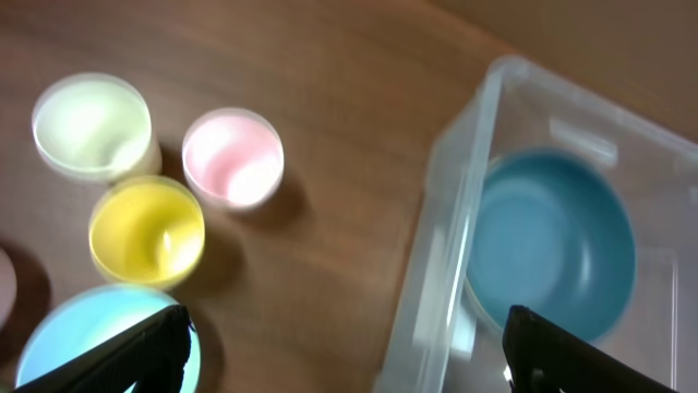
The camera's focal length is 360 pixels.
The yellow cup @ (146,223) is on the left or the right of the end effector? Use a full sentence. In this image, the yellow cup @ (146,223) sits on the gripper's left.
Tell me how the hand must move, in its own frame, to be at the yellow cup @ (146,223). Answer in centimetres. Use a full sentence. Measured from the fingertips in gripper coordinates, the yellow cup @ (146,223) lies 17.9 cm left, 8.5 cm down and 19.8 cm forward.
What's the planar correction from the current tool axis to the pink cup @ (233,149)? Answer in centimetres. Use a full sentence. To center the pink cup @ (233,149) on the tool axis, the gripper moves 11.1 cm left and 3.6 cm down.
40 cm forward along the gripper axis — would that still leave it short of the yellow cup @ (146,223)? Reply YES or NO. NO
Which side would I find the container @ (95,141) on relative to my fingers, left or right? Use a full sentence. Compared with the jaws, the container @ (95,141) is off to the left.
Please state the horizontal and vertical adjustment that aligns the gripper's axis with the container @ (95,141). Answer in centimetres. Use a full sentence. In the gripper's frame, pointing the fingers straight at the container @ (95,141) calls for a shift of 22.6 cm left and 2.0 cm down.
